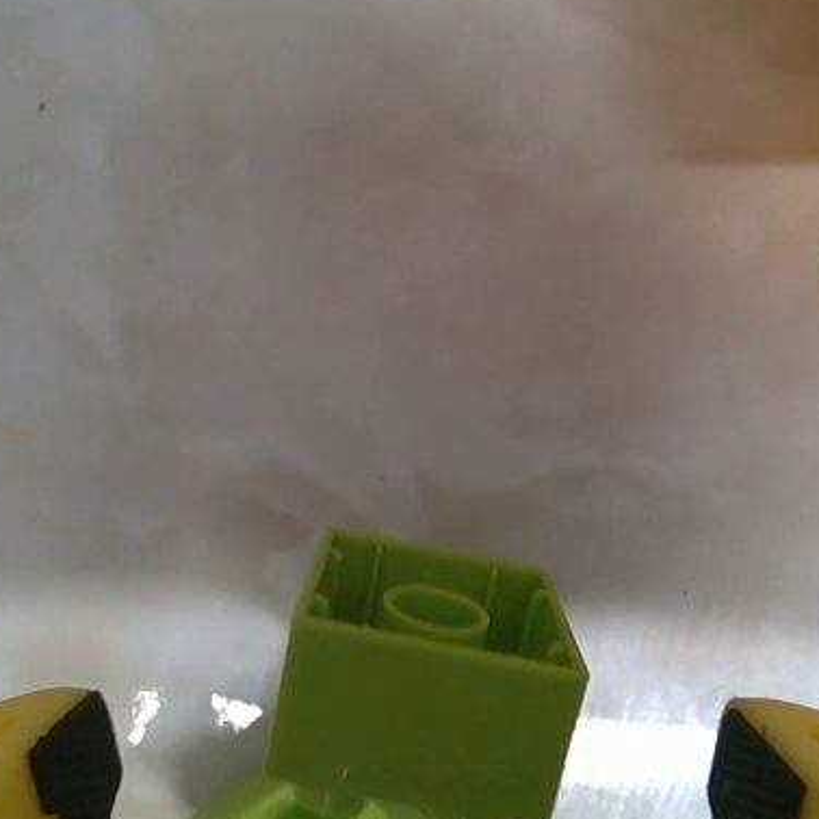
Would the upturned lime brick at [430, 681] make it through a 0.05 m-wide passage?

yes

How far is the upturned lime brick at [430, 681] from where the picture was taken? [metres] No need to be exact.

Depth: 0.09 m.

